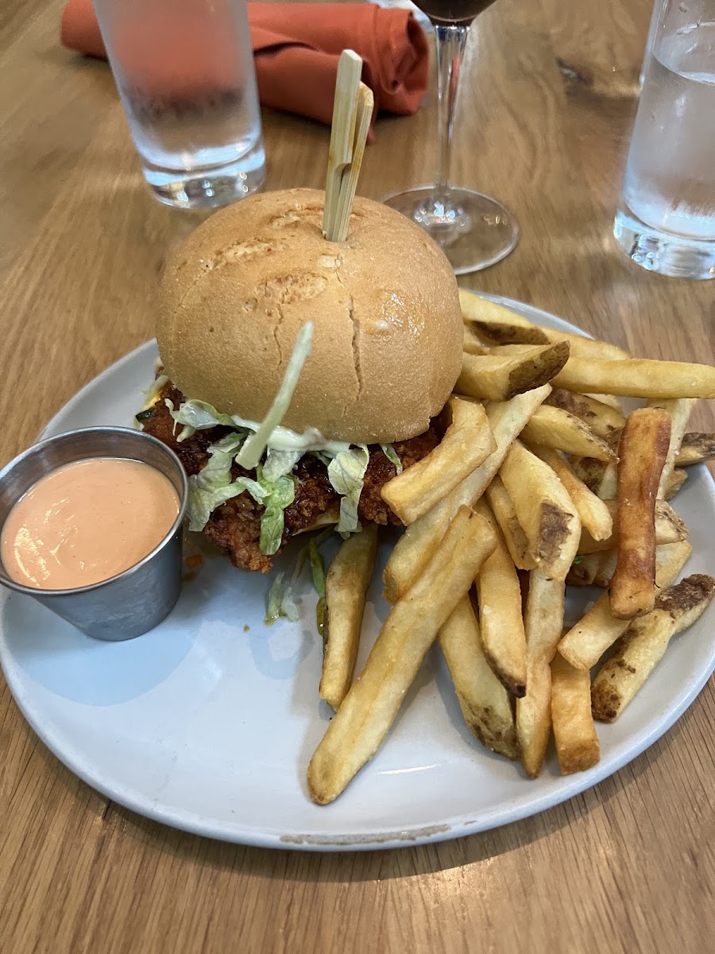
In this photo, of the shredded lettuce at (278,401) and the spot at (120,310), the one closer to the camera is the shredded lettuce at (278,401).
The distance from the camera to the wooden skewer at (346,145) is 29.5 cm.
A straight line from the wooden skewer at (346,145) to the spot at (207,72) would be 25.7 cm long.
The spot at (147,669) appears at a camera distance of 33.0 cm.
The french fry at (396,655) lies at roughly 29.9 cm from the camera.
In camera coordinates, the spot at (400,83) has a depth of 61.0 cm.
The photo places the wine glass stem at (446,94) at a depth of 48.0 cm.
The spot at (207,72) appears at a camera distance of 51.2 cm.
